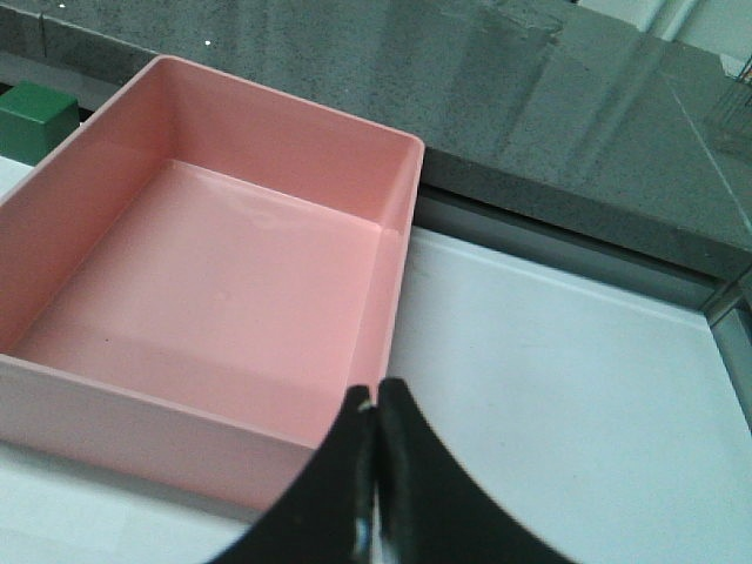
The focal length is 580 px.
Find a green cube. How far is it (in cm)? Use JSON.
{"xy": [38, 114], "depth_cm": 47.6}
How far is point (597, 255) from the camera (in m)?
0.588
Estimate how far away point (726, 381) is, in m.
0.559
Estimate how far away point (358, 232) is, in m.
0.558
